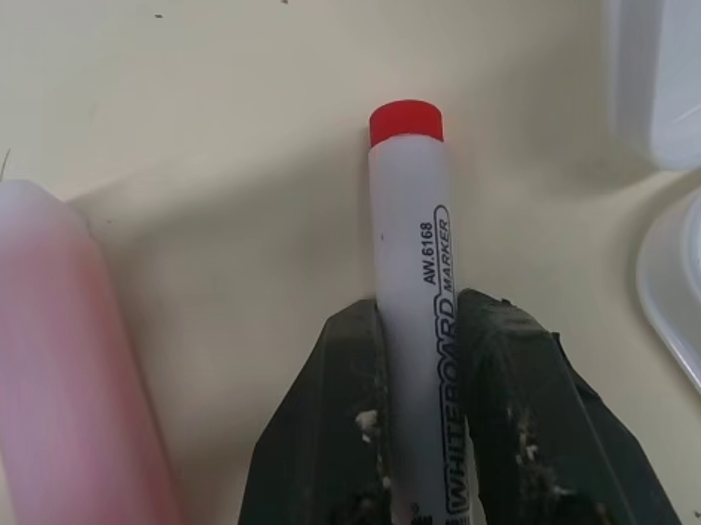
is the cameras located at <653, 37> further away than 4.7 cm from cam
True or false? No cameras visible.
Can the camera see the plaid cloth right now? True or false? False.
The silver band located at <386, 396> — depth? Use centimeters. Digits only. No silver band in this image.
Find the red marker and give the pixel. <410, 229>
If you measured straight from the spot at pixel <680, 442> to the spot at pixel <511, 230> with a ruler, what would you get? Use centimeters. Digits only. 4.7
